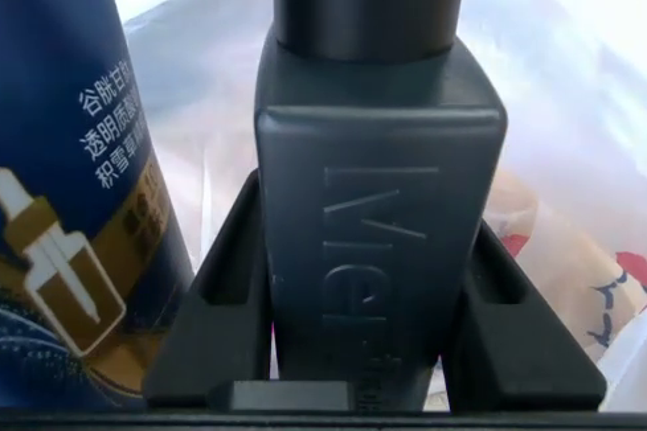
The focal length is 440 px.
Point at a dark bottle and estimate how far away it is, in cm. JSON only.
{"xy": [381, 118], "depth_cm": 5.5}
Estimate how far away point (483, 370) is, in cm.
6.9
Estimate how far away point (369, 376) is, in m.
0.090
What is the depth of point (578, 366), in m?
0.067
